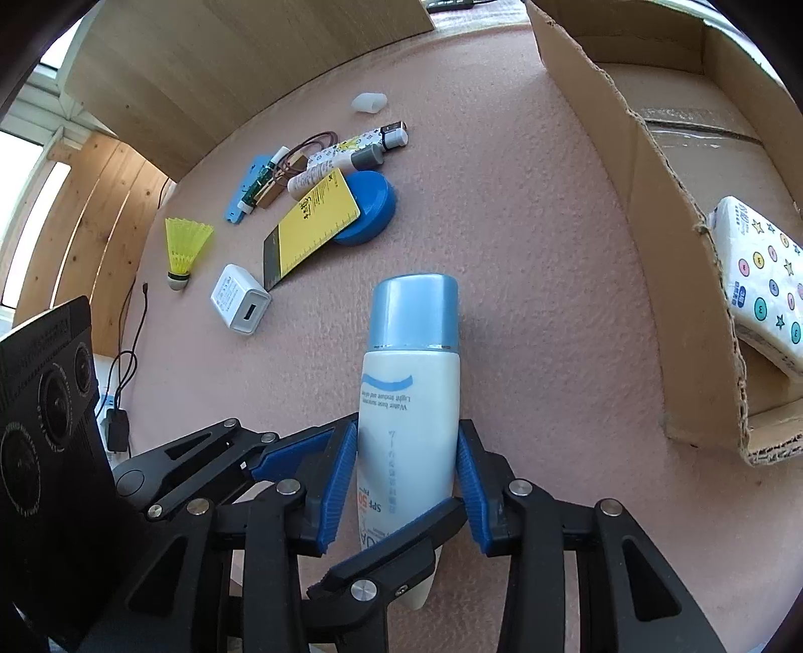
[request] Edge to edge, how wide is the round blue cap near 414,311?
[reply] around 3.3 centimeters
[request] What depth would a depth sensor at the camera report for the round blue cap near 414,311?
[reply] around 11.0 centimeters
